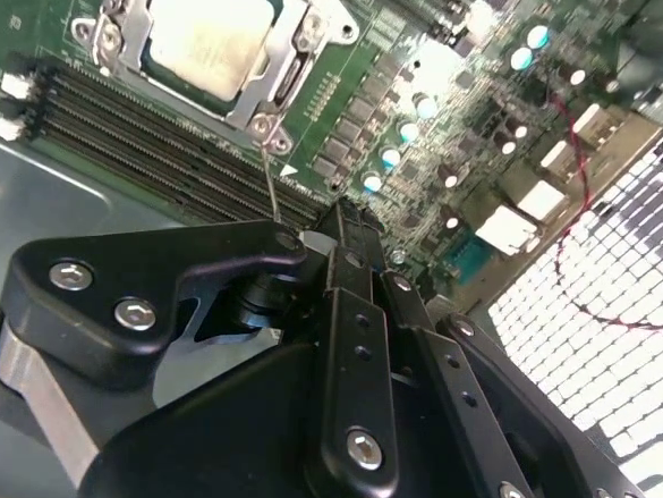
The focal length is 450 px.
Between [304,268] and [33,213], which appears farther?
[33,213]

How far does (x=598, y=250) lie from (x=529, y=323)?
39 millimetres

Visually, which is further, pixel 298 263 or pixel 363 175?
pixel 363 175

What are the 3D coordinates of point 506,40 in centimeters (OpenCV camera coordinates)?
(7.1, -8.5, 18.5)

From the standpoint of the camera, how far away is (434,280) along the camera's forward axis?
235 mm

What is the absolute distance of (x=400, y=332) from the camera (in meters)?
0.104

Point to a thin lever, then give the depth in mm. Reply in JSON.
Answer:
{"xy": [273, 197], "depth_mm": 216}

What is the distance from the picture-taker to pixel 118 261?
3.03 inches

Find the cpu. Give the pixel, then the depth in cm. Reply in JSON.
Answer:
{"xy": [207, 33], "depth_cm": 17.6}

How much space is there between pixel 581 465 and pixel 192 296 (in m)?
0.080

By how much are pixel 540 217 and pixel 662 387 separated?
0.283 feet

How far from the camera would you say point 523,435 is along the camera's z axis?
3.77 inches

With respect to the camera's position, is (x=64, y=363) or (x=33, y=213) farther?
(x=33, y=213)

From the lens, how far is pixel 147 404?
6.7cm

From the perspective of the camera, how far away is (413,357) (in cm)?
9.6

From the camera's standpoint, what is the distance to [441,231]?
23.2 centimetres

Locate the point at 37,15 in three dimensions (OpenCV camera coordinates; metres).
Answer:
(-0.120, -0.096, 0.179)

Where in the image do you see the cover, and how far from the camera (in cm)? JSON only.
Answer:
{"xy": [279, 67], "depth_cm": 18.5}

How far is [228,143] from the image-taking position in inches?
8.14

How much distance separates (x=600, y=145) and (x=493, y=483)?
0.568ft
